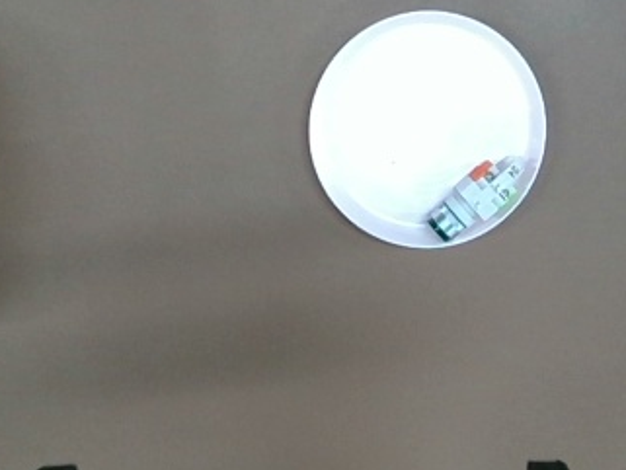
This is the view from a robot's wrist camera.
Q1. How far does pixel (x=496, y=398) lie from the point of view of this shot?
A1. 64.0cm

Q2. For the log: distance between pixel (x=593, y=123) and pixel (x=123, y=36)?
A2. 38.1cm

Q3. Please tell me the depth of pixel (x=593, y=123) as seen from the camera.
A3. 58.8cm

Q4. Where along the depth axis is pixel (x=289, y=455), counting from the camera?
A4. 66.4cm

